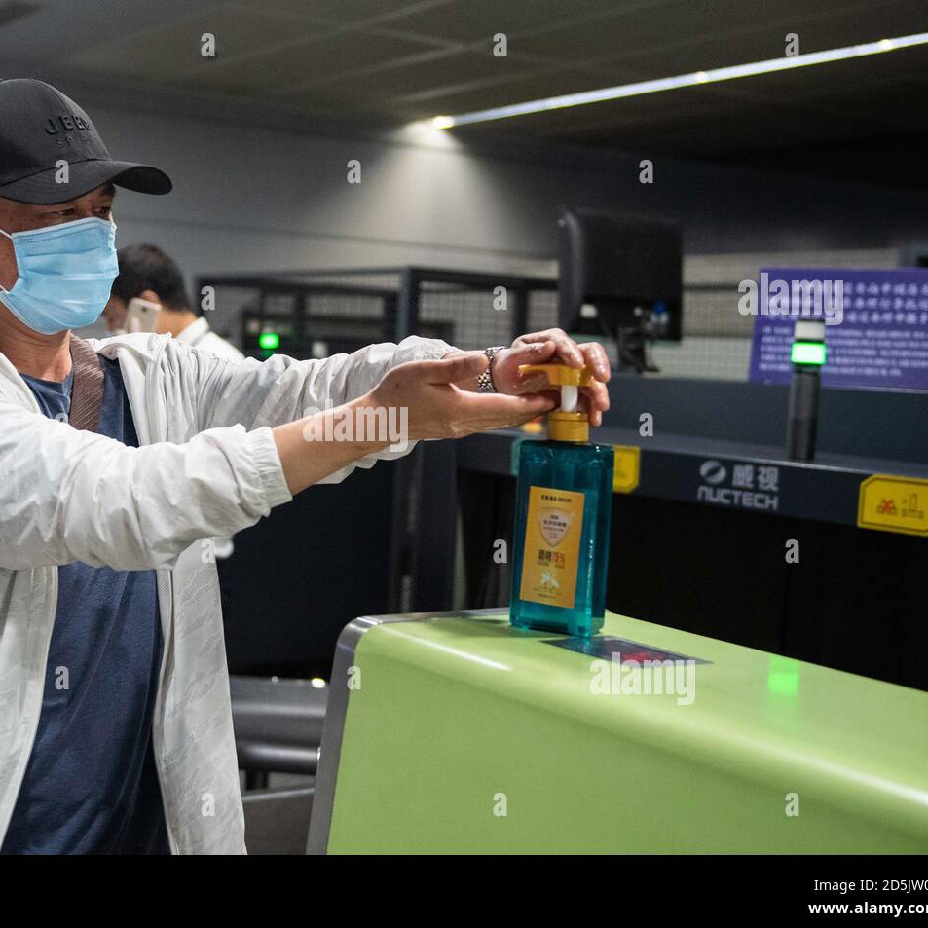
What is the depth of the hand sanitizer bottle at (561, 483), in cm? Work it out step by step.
Edges: (571, 367), (556, 632)
Real size ≈ 21.5 cm
Apparent size = √((571 − 556)² + (632 − 367)²) = 265 px
Focal length ≈ 1190 px
Distance = focal length × real size / apparent size = 1190 × 21.5 / 265 = 96.5 cm
